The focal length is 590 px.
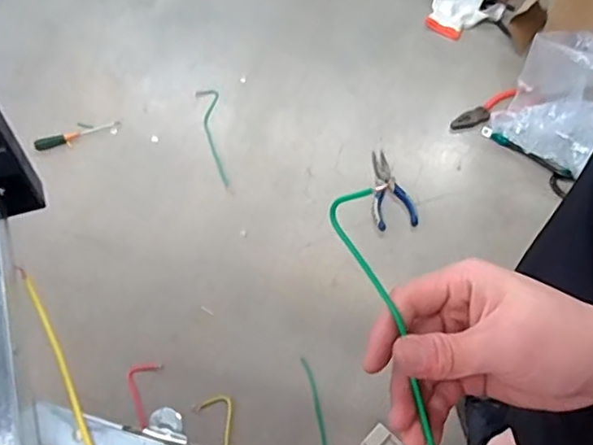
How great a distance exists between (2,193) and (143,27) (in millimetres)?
884

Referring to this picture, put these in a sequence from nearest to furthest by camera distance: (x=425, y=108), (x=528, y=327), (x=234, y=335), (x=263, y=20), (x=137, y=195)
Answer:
(x=528, y=327)
(x=234, y=335)
(x=137, y=195)
(x=425, y=108)
(x=263, y=20)

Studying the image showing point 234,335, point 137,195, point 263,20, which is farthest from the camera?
point 263,20

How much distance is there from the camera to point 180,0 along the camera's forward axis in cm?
121.2

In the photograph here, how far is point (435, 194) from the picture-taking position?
977 millimetres

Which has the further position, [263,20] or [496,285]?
[263,20]

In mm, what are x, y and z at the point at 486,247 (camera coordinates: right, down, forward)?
(296, 39, 924)

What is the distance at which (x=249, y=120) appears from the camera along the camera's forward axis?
106.9cm

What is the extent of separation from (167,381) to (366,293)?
0.308 meters

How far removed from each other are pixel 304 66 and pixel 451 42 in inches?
11.49

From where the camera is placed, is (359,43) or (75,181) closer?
(75,181)

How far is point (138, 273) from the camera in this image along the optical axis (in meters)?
0.890

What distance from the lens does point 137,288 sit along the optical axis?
2.878 ft

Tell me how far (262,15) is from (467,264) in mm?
990

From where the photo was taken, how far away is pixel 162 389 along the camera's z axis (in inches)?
31.49

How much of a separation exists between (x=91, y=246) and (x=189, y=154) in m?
0.232

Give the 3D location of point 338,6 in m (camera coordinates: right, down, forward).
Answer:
(0.087, -0.442, 1.221)

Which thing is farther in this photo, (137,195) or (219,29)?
(219,29)

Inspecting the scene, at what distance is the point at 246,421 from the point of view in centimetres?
77.7

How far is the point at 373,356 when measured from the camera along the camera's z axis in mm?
317

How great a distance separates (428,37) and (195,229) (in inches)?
23.95

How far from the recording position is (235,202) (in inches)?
38.12

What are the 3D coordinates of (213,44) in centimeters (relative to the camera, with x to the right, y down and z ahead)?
(-16.0, -34.4, 115.1)
